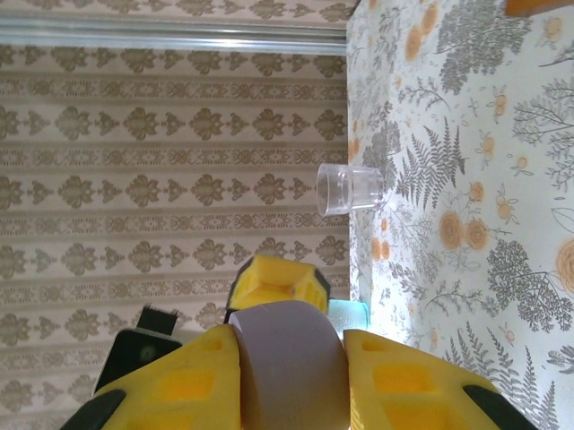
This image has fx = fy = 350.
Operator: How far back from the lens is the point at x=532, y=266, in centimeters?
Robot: 26cm
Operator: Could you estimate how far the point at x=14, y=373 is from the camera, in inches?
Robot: 29in
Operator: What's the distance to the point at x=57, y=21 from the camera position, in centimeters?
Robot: 68cm
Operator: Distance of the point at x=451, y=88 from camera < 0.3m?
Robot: nope
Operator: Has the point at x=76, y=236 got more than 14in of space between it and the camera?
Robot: yep
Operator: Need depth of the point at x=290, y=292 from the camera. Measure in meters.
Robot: 0.17m
